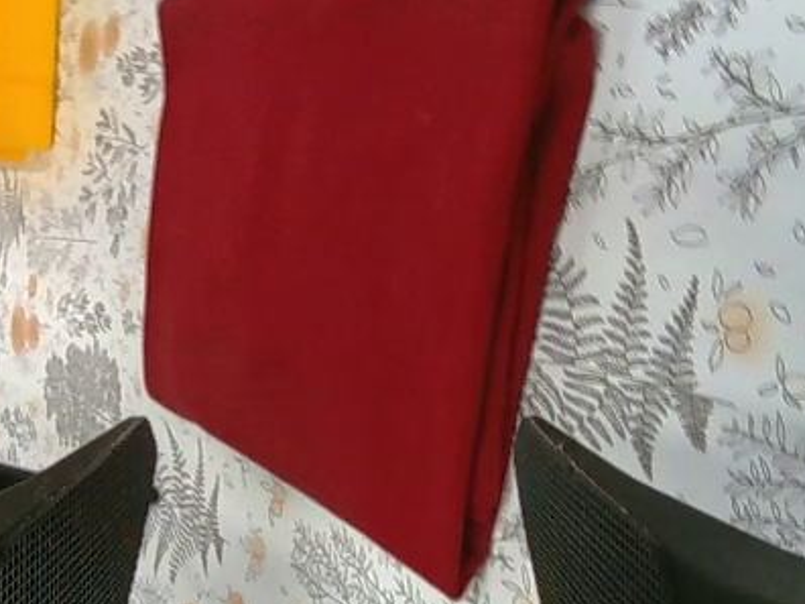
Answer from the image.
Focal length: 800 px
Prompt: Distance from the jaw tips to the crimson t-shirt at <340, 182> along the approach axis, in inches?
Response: About 6.7 inches.

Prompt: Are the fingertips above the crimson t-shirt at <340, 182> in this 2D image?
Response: No.

